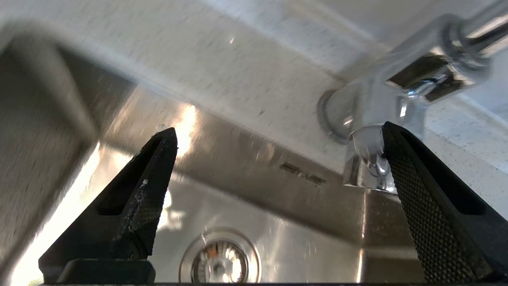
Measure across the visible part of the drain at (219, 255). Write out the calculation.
True size ≈ 10.0 cm
Opposite edges: (184, 255), (257, 255)
Apparent size = 257 - 184 = 73 px
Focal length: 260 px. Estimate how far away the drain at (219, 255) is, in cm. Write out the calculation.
Distance from the camera = focal length * true size / apparent size = 260 * 10.0 / 73 = 35.6 cm
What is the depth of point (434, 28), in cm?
15.4
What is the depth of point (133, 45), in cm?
15.9
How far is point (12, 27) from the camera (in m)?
0.137
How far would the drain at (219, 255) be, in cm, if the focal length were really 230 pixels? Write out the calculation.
Distance from the camera = focal length * true size / apparent size = 230 * 10.0 / 73 = 31.5 cm
